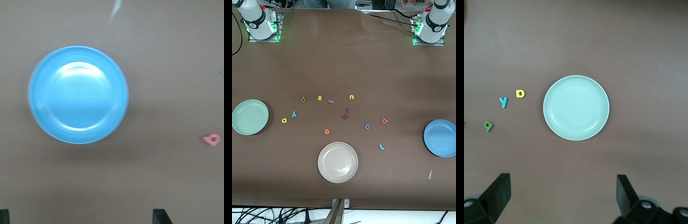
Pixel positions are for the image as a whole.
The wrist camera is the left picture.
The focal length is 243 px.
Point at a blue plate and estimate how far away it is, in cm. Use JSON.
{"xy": [79, 94], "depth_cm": 50.8}
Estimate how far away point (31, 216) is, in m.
0.570
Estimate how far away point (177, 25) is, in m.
0.486
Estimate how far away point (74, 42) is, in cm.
49.2
